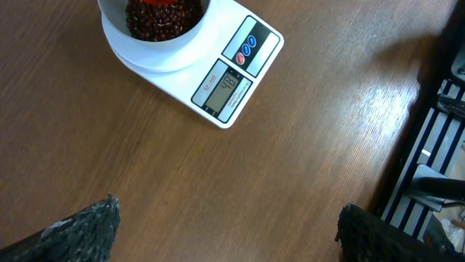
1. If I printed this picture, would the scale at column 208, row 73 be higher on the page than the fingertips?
Yes
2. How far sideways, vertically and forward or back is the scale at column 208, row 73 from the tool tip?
1.2 inches to the left, 0.2 inches up, 9.3 inches forward
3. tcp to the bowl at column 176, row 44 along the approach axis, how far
Approximately 8.1 inches
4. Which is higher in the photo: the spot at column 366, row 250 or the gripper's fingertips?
The gripper's fingertips
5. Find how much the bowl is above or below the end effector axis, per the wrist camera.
1.7 inches up
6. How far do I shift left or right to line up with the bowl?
2.4 inches to the left
